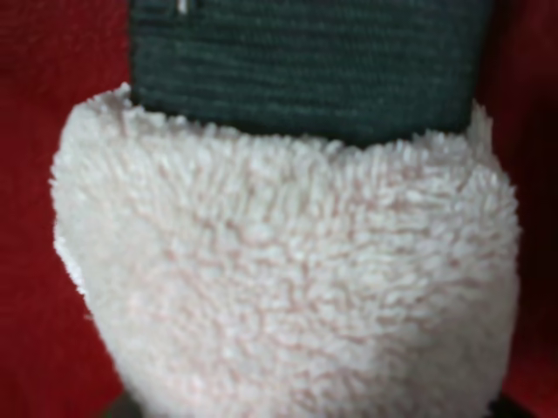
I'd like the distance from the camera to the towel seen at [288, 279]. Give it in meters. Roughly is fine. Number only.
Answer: 0.07
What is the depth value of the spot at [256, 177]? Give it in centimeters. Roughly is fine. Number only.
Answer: 7
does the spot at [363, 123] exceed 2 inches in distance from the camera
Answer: yep
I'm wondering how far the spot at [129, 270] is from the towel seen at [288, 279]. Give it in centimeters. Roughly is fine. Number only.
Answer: 2
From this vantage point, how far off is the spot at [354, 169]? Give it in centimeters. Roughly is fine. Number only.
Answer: 7
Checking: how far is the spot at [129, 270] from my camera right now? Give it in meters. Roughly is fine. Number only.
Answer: 0.07
